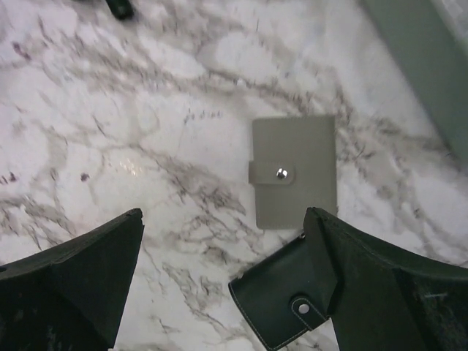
How wide is the grey snap-closed wallet, for grasping purposes?

around 8.1 cm

How far from the camera would you say the grey snap-closed wallet is?

around 26.7 cm

If you measured straight from the grey snap-closed wallet at column 294, row 158 to the dark snap-closed pouch at column 281, row 292 with a ruler, what would you get?

around 12.6 cm

